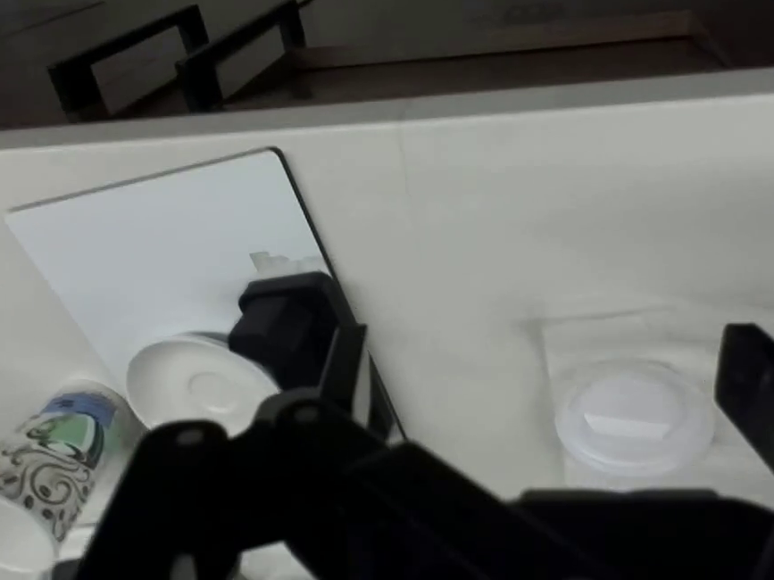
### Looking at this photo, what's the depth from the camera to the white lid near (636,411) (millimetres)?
415 millimetres from the camera.

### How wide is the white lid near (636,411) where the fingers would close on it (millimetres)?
97 millimetres wide.

